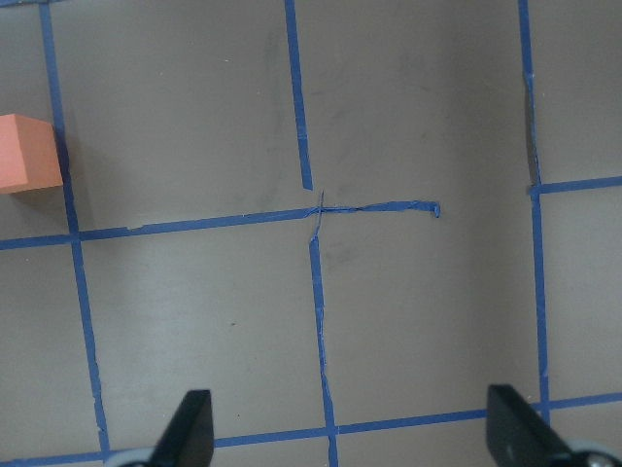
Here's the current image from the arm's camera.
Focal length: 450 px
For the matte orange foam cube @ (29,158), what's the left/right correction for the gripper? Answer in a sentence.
My estimate is 269 millimeters to the left.
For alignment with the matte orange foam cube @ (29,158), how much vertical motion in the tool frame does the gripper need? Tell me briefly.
101 millimeters up in the tool frame.
